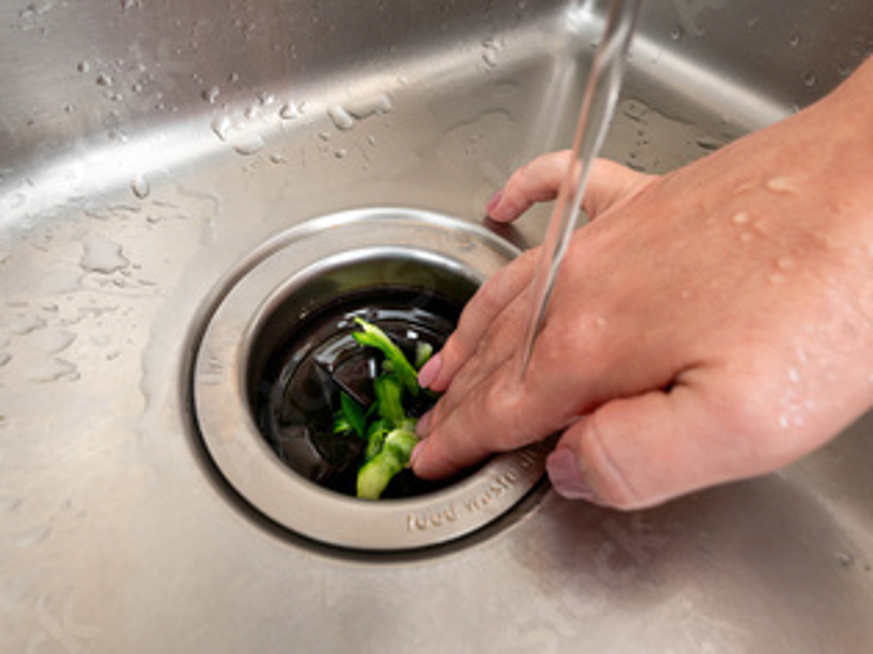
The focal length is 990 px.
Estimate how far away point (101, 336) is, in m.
0.29
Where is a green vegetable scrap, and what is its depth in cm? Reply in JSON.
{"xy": [383, 414], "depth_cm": 29.5}
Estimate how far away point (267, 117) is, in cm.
34.1
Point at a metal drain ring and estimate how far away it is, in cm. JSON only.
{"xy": [292, 295], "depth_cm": 30.3}
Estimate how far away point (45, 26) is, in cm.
29.4
